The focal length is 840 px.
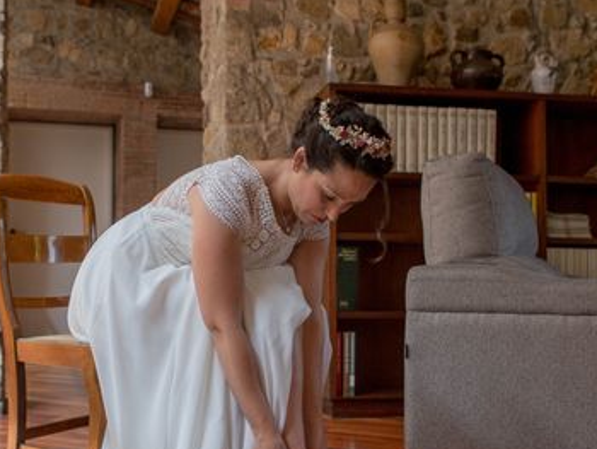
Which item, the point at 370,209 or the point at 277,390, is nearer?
the point at 277,390

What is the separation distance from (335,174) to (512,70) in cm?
293

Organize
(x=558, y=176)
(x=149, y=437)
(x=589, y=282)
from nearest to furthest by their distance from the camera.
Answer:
(x=149, y=437) → (x=589, y=282) → (x=558, y=176)

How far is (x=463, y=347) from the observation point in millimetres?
2519

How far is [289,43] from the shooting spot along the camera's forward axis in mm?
4171

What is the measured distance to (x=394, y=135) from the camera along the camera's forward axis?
156 inches

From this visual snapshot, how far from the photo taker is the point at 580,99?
4081mm

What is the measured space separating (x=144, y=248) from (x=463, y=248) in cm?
112

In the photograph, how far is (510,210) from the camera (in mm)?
2794

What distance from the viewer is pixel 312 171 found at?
185cm

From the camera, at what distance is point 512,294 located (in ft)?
8.10

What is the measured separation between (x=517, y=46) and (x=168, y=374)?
324cm

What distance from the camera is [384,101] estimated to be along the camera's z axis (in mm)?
4051

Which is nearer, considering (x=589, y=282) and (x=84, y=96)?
(x=589, y=282)

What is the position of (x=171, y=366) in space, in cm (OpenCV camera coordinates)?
(-28, 32, 185)

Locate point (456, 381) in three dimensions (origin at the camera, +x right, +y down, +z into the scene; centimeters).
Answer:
(47, 47, 252)

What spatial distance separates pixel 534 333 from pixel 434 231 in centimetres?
49

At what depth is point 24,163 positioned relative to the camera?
679cm

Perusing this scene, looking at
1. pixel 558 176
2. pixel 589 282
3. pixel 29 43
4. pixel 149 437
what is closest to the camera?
pixel 149 437

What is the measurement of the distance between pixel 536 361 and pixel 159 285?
3.82 feet

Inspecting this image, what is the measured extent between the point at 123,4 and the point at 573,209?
13.8 feet

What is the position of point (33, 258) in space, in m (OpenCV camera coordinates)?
(-0.78, 0.10, 2.42)

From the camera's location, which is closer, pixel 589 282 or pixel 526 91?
pixel 589 282
